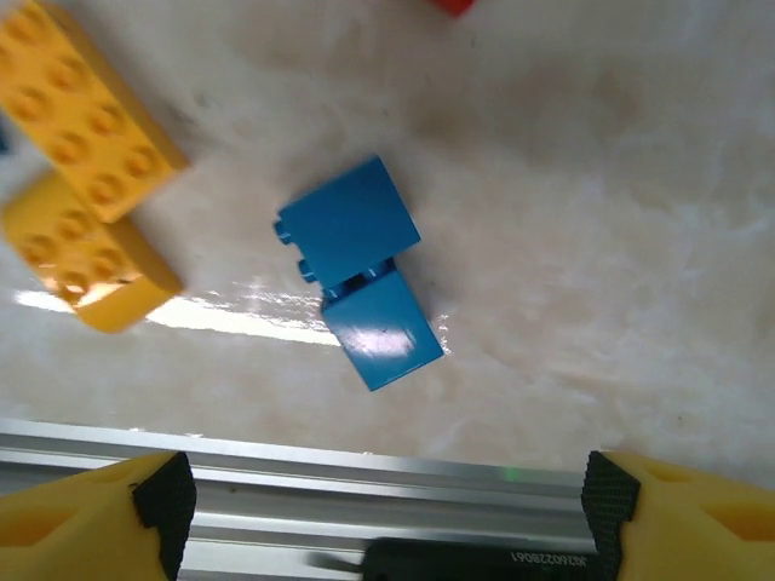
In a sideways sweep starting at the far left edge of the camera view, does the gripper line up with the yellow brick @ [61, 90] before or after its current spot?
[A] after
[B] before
[B]
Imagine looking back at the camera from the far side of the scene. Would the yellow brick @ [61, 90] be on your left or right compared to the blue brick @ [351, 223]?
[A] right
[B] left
[A]
